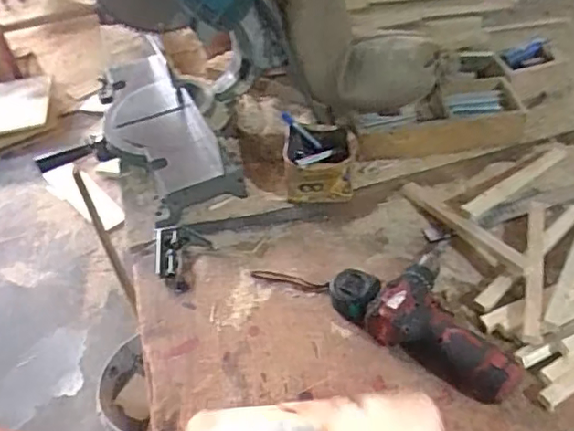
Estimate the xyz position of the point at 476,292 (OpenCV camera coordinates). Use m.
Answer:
(0.249, 0.101, 0.733)

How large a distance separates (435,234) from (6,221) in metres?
1.671

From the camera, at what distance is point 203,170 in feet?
2.968

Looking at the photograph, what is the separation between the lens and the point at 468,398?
642 millimetres

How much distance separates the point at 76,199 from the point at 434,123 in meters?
1.674

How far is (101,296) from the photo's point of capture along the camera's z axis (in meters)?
1.699

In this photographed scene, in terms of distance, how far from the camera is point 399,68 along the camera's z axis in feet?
2.919

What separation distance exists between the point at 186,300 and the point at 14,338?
1.200m

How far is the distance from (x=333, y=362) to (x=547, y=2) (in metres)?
0.864

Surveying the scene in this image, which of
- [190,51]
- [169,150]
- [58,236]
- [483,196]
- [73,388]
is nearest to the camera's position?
[483,196]

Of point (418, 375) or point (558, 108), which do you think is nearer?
point (418, 375)

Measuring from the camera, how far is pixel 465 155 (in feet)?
2.964

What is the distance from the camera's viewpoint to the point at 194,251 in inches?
33.55

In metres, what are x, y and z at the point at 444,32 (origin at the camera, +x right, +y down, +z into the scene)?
(0.279, -0.324, 1.005)

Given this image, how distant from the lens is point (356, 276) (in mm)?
738

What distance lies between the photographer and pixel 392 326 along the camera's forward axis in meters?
0.679

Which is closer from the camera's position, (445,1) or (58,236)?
(445,1)

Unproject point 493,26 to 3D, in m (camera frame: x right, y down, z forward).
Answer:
(0.383, -0.352, 1.054)

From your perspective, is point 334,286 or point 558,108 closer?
point 334,286

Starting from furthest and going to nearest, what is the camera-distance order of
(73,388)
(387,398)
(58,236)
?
(58,236) > (73,388) > (387,398)

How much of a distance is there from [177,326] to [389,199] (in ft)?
1.204

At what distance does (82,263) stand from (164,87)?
0.916m

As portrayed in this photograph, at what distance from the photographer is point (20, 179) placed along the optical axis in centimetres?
205.0
